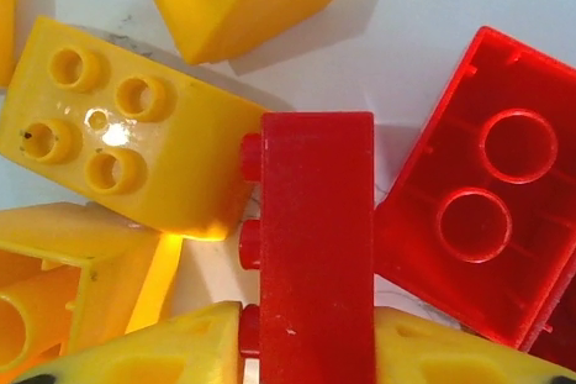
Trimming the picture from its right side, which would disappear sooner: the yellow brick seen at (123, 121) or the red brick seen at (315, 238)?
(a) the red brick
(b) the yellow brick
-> a
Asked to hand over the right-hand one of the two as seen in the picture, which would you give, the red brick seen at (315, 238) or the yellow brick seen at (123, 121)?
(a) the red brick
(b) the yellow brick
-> a
